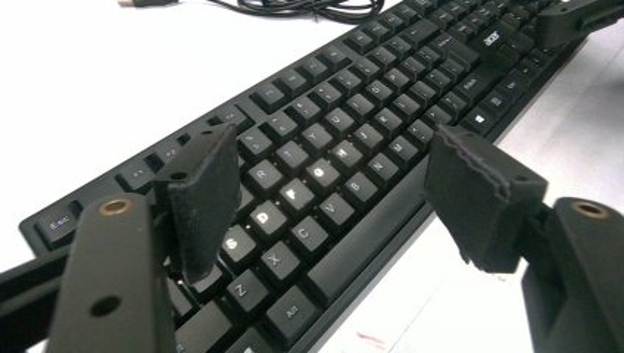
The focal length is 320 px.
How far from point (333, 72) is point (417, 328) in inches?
6.33

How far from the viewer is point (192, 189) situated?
2.95 inches

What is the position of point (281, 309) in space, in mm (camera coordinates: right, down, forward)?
(-12, 57, 134)

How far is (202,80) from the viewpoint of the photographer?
225 millimetres

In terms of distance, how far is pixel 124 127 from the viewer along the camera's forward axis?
19.6 centimetres

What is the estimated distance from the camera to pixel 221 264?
0.466ft

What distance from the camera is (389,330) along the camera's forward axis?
0.150 metres

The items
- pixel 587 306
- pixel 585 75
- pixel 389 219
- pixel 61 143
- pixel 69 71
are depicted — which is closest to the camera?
pixel 587 306

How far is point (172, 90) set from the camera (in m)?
0.217

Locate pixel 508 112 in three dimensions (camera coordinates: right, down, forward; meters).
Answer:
(0.136, -0.043, 0.217)

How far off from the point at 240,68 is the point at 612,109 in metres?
0.294

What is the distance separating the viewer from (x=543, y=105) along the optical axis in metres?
0.247

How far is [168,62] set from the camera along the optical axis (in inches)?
9.09

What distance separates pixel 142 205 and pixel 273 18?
0.245 m

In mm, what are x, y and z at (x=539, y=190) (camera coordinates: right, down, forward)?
(54, 3, 74)

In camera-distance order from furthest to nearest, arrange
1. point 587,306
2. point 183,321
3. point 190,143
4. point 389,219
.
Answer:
point 389,219, point 183,321, point 190,143, point 587,306

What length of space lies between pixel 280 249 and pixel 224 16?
21.6cm

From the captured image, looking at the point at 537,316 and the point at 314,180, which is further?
the point at 314,180

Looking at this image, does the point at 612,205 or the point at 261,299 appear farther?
the point at 612,205

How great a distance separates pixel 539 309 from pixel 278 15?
27.7 centimetres

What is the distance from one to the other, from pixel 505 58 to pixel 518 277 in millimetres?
167

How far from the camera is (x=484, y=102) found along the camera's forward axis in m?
0.213
